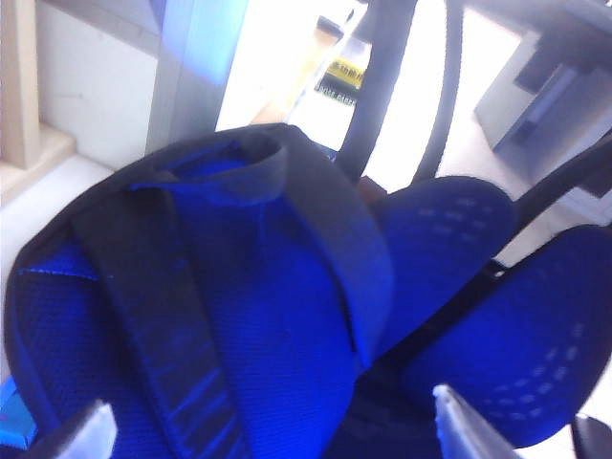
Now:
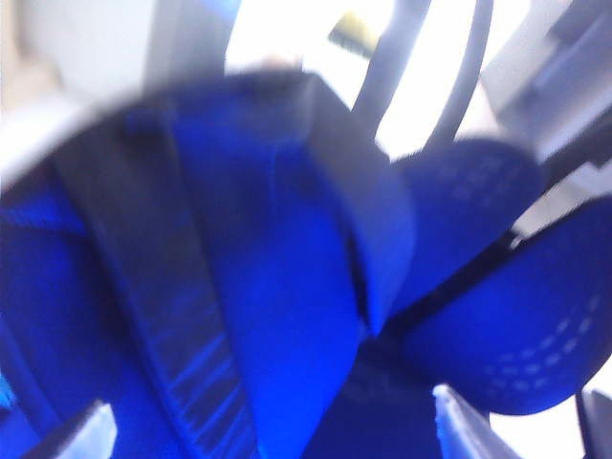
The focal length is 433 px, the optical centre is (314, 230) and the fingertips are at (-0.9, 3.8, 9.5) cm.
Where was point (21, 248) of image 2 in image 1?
[42, 292]
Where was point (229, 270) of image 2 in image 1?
[225, 309]
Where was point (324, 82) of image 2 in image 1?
[304, 134]
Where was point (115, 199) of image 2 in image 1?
[121, 250]
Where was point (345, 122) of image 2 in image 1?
[322, 171]
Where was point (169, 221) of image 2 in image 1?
[168, 267]
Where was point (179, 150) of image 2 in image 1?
[176, 205]
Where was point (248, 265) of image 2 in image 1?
[242, 304]
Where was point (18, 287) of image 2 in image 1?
[39, 325]
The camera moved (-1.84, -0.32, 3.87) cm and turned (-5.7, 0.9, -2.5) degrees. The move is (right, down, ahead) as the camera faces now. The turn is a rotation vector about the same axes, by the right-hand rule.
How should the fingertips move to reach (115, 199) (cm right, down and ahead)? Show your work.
In image 1: (121, 250)
Lens distortion: small
Corrected for the turn = (121, 250) rotated by (5.7, -0.9, 2.5) degrees = (113, 198)
Shift in x = 113 − 115 = -2 px, too small to triangulate
Depth by eye ≈ 21.4 cm
Right of the camera = (x − centre x) × depth ÷ focal length = (115 − 314) × 21.4 ÷ 433 = -9.8 cm
Down from the camera = (y − centre y) × depth ÷ focal length = (199 − 230) × 21.4 ÷ 433 = -1.5 cm
From the fingertips = (right, down, depth) − fingertips = (-9.8, -1.5, 21.4) − (-0.9, 3.8, 9.5) = (-8.9, -5.3, 11.9) cm
Would the fingertips close on that exact spot? no
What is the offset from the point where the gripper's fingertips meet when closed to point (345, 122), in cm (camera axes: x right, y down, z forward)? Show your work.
In image 1: (322, 171)
Lens distortion: small
Corrected for the turn = (322, 171) rotated by (5.7, -0.9, 2.5) degrees = (319, 127)
Shift in x = 319 − 345 = -26 px
Pixels from centre = 319 − 314 = 5 px
Depth = (focal length × move right − pixels from centre × move ahead) ÷ shift = (433 × (-1.84) − 5 × 3.87) ÷ (-26) = (-796.72 − 19.35) ÷ (-26) = -816.07 ÷ (-26) = 31.4 cm
Right of the camera = (x − centre x) × depth ÷ focal length = (345 − 314) × 31.4 ÷ 433 = 2.2 cm
Down from the camera = (y − centre y) × depth ÷ focal length = (122 − 230) × 31.4 ÷ 433 = -7.8 cm
From the fingertips = (right, down, depth) − fingertips = (2.2, -7.8, 31.4) − (-0.9, 3.8, 9.5) = (3.1, -11.6, 21.9) cm
Would the fingertips close on that exact spot? no
